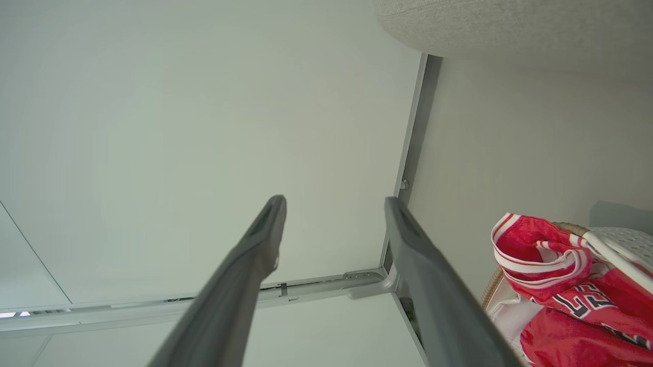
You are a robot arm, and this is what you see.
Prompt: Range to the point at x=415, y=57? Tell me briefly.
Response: The point at x=415, y=57 has a depth from the camera of 68.0 cm.

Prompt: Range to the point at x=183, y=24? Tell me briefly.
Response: The point at x=183, y=24 has a depth from the camera of 54.7 cm.

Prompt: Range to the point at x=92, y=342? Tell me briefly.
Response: The point at x=92, y=342 has a depth from the camera of 75.8 cm.

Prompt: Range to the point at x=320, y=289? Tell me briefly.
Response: The point at x=320, y=289 has a depth from the camera of 104.6 cm.

